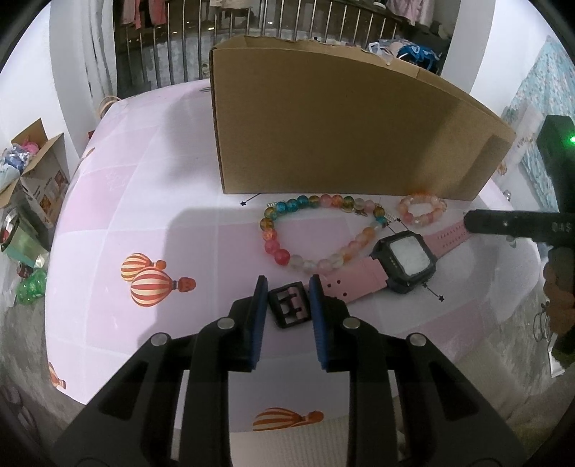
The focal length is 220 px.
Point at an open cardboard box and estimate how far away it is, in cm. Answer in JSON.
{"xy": [341, 125], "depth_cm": 13.4}
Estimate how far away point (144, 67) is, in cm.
137.5
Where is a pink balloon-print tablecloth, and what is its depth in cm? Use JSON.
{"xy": [151, 222], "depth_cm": 15.3}
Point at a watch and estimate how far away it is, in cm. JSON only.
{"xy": [406, 260], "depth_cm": 13.3}
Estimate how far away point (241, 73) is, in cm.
10.0
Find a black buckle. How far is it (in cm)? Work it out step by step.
Pixel: (289, 304)
Edges: (283, 285), (295, 326)
Apparent size = √((295 - 283)² + (326 - 285)²) = 43 px
True size ≈ 2.4 cm
Depth = focal length · true size / apparent size = 220 · 2.4 / 43 = 12.3 cm
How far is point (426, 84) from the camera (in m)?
0.10
